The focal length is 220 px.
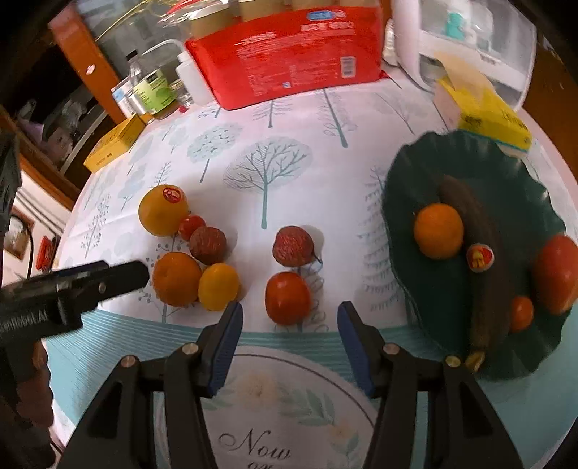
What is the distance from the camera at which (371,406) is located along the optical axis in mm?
116

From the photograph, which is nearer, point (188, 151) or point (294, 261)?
point (294, 261)

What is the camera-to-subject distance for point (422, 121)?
0.215 metres

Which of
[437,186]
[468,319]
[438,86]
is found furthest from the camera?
[438,86]

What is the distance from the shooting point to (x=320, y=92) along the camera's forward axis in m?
0.280

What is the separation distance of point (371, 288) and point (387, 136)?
0.176m

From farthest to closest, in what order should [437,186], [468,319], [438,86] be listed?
[438,86], [437,186], [468,319]

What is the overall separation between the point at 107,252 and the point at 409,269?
14.07 inches

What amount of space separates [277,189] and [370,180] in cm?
8.9

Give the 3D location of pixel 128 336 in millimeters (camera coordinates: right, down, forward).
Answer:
(-172, 94, 175)

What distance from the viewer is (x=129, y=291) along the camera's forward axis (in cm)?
10.7

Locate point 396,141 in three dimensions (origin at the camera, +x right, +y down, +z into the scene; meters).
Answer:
(0.119, -0.119, 0.206)

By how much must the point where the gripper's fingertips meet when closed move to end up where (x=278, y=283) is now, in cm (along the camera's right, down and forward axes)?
(-0.9, -1.4, 1.3)

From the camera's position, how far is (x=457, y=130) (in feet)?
0.533

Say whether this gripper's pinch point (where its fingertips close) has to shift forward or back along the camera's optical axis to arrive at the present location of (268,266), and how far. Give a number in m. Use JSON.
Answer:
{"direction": "forward", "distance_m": 0.047}

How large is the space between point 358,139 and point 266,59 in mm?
176

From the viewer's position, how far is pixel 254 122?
0.892 ft

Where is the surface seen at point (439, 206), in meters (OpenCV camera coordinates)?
(0.101, -0.028, 0.121)

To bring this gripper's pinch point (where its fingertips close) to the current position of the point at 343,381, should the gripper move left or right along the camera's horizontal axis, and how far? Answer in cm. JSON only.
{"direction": "right", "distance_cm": 3.6}

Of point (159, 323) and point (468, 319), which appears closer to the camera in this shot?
point (468, 319)

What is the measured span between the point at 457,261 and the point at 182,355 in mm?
184

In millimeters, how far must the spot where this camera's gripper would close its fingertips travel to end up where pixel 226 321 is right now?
46

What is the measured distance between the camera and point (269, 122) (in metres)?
0.264

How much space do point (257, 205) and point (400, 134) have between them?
0.609 feet

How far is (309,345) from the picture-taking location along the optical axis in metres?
0.144

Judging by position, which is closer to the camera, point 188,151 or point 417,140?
point 417,140

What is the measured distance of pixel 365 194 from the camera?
18.6cm
